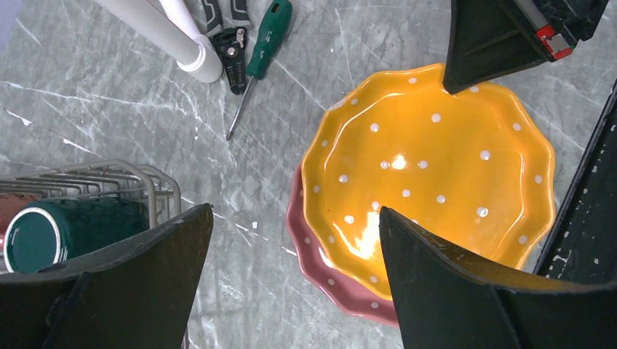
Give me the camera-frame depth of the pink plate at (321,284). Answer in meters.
approximately 0.289 meters
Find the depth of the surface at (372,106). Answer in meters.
approximately 0.274 meters
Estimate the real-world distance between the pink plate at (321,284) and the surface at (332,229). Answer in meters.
approximately 0.052 meters
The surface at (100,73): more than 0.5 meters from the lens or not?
no
